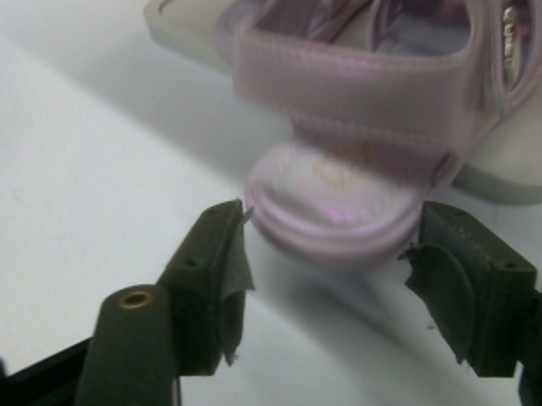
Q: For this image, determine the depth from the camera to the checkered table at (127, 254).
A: Can't see any checkered table
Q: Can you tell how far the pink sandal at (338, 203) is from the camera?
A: Roughly 9.7 centimeters
